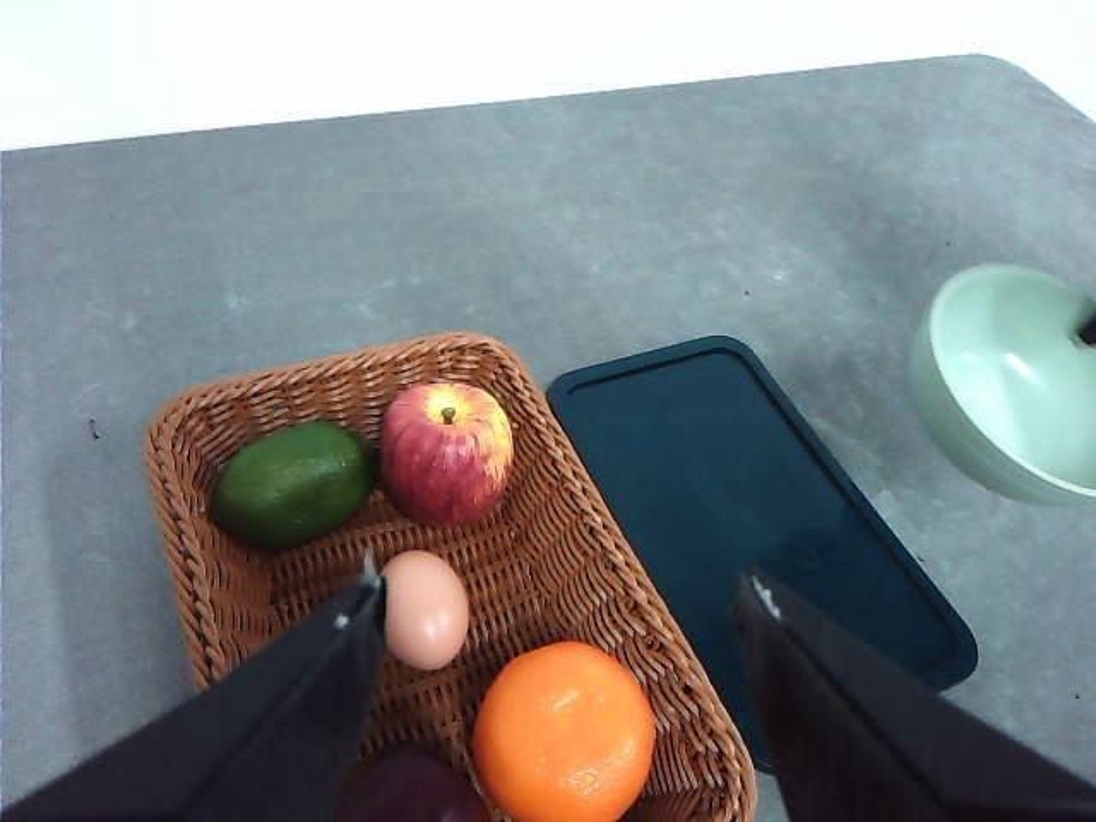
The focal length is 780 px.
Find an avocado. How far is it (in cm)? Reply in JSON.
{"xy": [291, 487], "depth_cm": 38.0}
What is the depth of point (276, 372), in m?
0.420
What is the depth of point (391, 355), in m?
0.439
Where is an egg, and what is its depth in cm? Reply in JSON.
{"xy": [428, 600], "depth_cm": 36.6}
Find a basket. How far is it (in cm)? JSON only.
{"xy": [550, 569], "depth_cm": 41.6}
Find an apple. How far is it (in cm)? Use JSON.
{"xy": [447, 440], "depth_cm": 38.7}
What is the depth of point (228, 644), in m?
0.333
